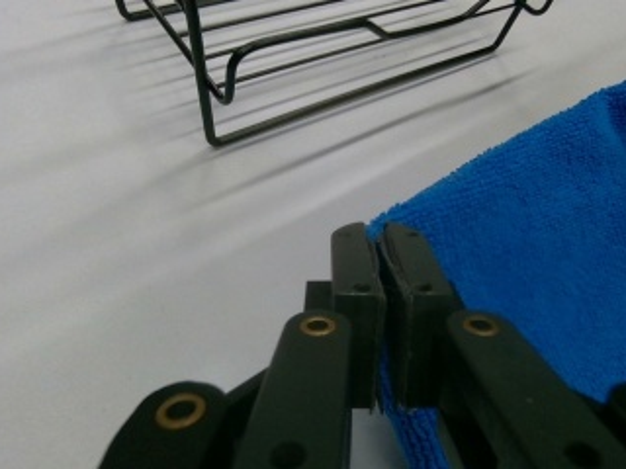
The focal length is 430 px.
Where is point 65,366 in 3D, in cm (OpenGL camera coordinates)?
(-7.9, -4.2, -13.8)

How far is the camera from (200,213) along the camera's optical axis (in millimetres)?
176

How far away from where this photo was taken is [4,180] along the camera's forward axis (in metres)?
0.172

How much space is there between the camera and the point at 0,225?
16.2 centimetres

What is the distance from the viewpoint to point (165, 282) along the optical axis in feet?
0.517

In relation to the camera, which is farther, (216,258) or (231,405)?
(216,258)

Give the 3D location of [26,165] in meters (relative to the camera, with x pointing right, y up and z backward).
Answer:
(-0.117, 0.028, -0.178)

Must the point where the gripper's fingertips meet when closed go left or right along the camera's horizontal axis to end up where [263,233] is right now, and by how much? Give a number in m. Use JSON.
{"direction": "left", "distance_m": 0.035}

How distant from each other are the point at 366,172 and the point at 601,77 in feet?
0.643

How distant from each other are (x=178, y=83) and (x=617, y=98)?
18.8 centimetres

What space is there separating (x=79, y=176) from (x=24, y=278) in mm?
47

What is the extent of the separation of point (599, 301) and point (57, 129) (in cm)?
22.7

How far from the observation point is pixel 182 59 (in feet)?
0.740

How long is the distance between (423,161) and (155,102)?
133mm

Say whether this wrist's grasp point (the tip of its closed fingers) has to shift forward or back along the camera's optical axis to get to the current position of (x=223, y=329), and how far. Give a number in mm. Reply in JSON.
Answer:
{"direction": "forward", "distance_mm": 38}

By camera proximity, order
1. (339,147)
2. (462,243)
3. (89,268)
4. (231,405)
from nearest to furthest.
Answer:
(231,405) → (462,243) → (89,268) → (339,147)

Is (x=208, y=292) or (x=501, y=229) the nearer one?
(x=501, y=229)

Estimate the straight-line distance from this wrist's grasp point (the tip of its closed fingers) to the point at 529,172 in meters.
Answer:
0.059

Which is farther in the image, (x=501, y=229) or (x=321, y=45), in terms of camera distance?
(x=321, y=45)

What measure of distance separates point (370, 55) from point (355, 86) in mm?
32

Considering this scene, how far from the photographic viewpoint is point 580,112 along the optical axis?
0.444 ft

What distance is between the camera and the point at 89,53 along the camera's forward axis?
21.8 cm

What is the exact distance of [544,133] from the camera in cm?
13.0

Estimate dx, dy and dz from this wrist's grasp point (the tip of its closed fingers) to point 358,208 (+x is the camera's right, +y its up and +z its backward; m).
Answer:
(0.006, 0.019, -0.074)

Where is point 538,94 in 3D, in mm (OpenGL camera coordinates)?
(138, 85, -251)

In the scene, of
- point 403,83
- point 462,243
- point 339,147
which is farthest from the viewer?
point 403,83

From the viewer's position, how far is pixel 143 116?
0.200 m
